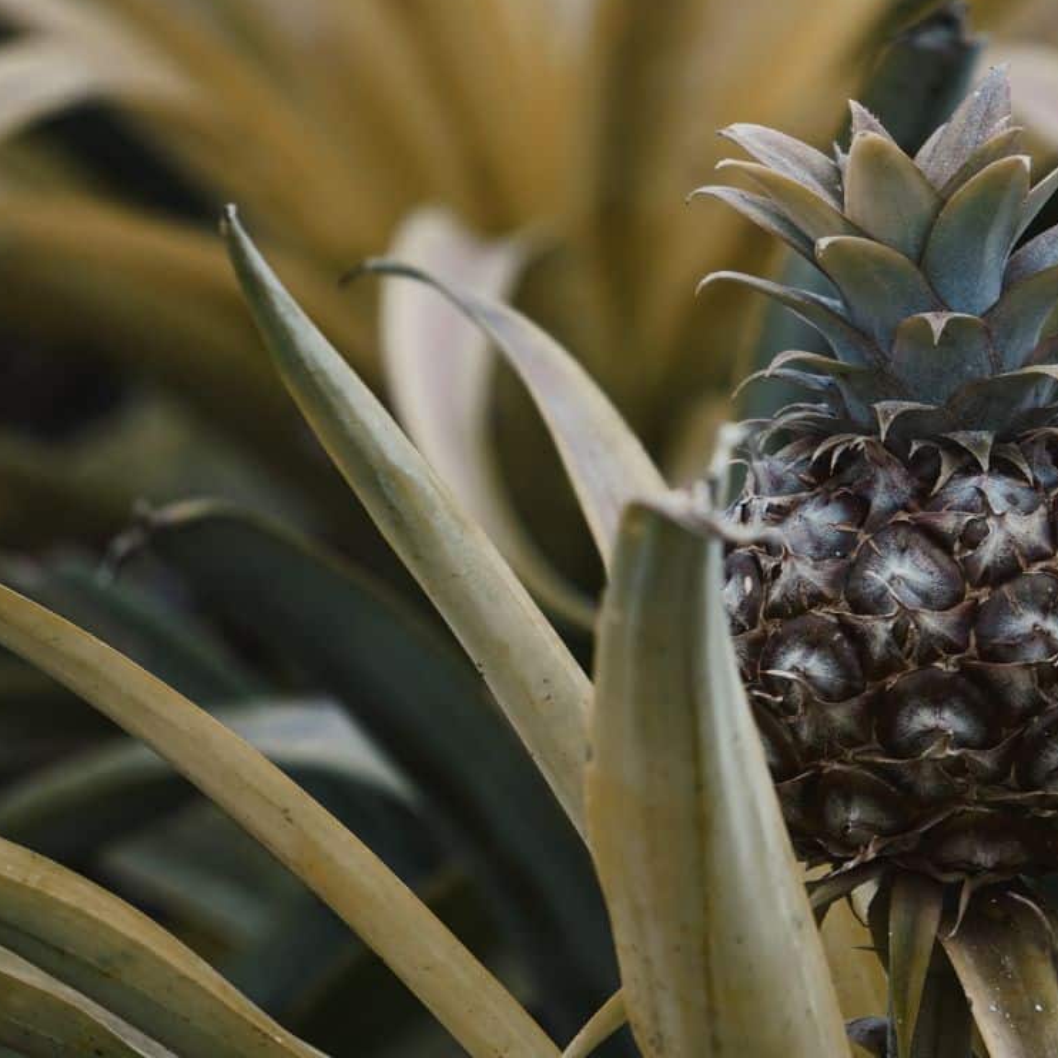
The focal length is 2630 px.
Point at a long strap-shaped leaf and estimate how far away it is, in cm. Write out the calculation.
Location: (428, 536)
Opposite edges: (223, 224), (582, 819)
Span in pixels = √((582 - 223)² + (819 - 224)²) = 695 px
Actual span ≈ 16.4 cm
Distance from the camera = focal length × actual span / span in pixels = 2630 × 16.4 / 695 = 62.1 cm
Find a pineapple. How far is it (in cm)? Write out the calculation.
Location: (950, 521)
Opposite edges: (854, 104), (997, 877)
Span in pixels = √((997 - 854)² + (877 - 104)²) = 786 px
Actual span ≈ 18.4 cm
Distance from the camera = focal length × actual span / span in pixels = 2630 × 18.4 / 786 = 61.6 cm
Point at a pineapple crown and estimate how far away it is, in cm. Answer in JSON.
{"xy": [934, 278], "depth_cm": 62.4}
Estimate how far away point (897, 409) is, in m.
0.613
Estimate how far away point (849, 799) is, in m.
0.612
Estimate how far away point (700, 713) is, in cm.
52.2
